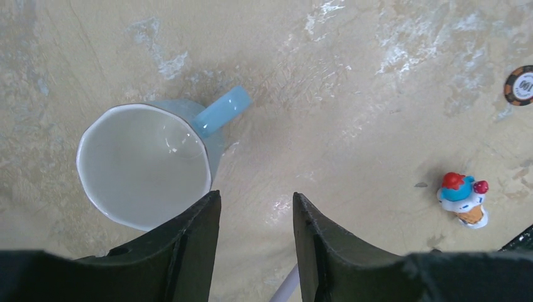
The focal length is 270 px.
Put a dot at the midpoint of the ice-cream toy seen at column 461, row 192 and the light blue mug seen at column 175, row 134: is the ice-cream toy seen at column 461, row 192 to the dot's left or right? Right.
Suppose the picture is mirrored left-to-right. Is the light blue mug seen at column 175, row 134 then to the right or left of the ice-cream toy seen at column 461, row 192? Right.
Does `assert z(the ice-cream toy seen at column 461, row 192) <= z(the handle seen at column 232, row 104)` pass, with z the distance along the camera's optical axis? No.
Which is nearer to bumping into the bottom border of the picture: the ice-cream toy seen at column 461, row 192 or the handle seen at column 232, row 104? The ice-cream toy.
